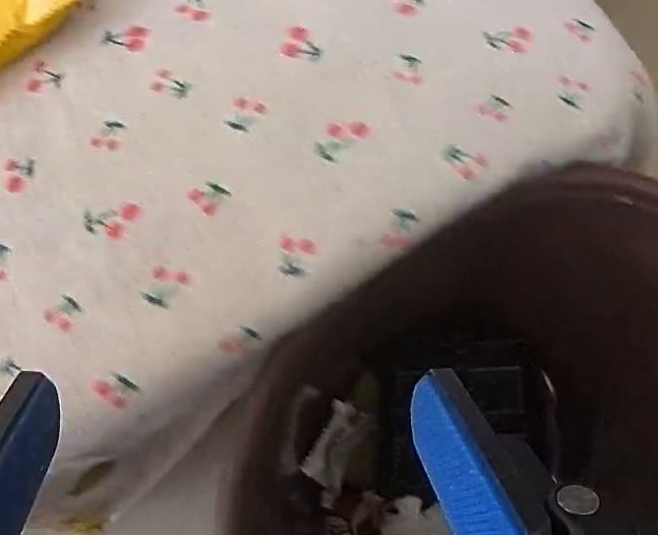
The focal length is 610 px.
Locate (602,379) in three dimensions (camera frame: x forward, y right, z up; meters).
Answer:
(0.365, 0.180, -0.074)

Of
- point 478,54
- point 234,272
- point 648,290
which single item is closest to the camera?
point 234,272

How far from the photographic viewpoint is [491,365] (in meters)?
0.431

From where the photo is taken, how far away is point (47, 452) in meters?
0.097

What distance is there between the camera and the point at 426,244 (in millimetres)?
193

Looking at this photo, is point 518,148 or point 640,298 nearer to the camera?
point 518,148

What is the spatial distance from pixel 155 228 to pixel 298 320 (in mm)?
52

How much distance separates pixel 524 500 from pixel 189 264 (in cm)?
12.6

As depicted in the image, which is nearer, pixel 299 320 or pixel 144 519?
pixel 299 320

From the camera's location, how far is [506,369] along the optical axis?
429mm

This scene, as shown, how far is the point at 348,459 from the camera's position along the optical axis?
405 millimetres

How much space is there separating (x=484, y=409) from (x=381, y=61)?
29.5 centimetres

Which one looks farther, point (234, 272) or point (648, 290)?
point (648, 290)

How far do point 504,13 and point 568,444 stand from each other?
33.5cm

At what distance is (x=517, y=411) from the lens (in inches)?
16.49

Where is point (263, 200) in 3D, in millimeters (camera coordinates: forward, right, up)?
(184, -20, 21)

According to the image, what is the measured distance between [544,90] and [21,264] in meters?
0.187

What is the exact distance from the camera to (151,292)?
17.5cm

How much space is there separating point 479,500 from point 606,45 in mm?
189

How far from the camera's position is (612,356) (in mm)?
335

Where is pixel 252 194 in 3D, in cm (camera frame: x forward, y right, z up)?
(18.5, -2.4, 2.3)

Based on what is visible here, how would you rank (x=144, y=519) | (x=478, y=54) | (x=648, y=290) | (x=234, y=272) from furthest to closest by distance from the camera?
(x=144, y=519) → (x=648, y=290) → (x=478, y=54) → (x=234, y=272)

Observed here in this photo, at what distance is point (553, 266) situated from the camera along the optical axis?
0.912 feet
